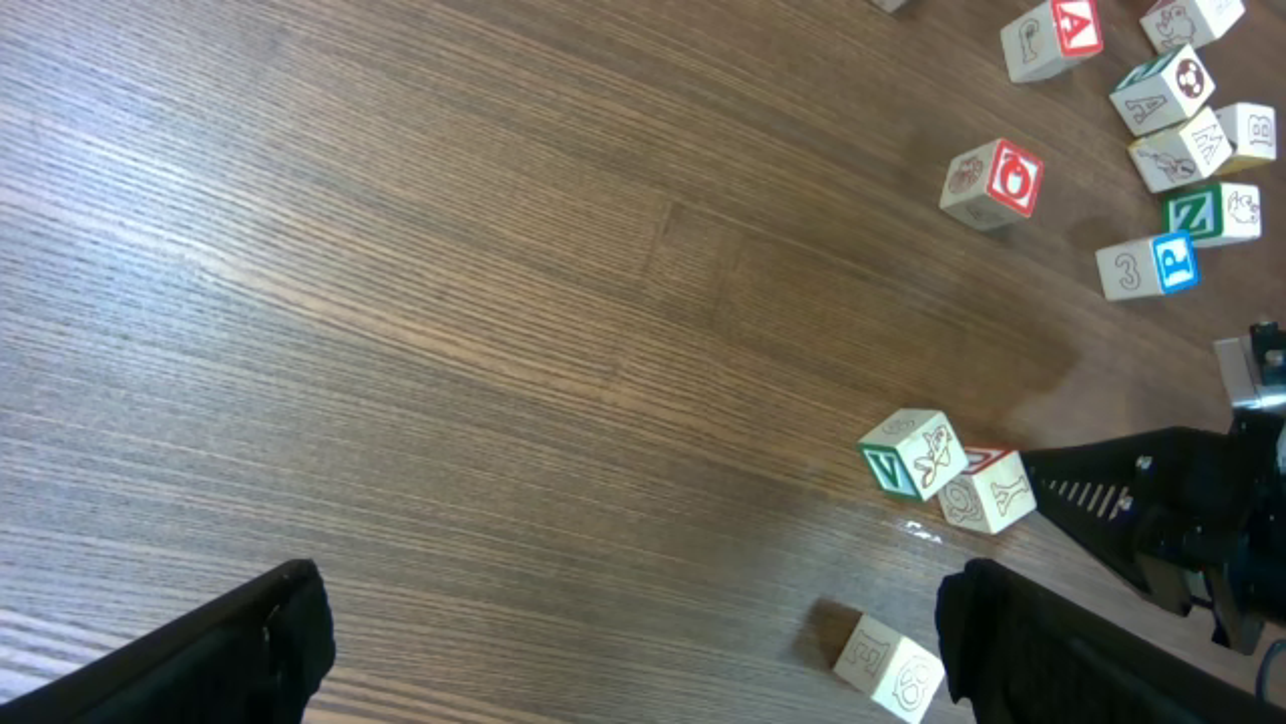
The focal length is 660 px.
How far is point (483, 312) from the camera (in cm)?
26.2
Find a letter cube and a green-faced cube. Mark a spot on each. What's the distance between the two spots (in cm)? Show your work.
Letter cube: at (1146, 264), depth ≈ 33.9 cm
Green-faced cube: at (913, 451), depth ≈ 28.5 cm
Offset in the image plane ≈ 17.2 cm
Depth offset = 33.9 - 28.5 = 5.4 cm
Total distance = √(offset in the image plane² + depth offset²) = √(17.2² + 5.4²) = 18.0 cm
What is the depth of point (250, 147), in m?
0.240
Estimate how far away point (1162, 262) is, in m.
0.335
